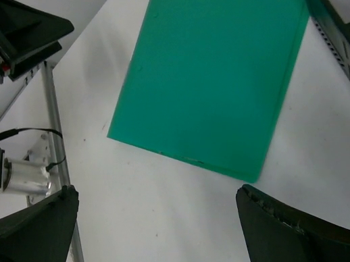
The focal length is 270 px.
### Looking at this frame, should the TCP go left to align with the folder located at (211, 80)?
no

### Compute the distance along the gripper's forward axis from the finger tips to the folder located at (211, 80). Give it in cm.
19.5 cm

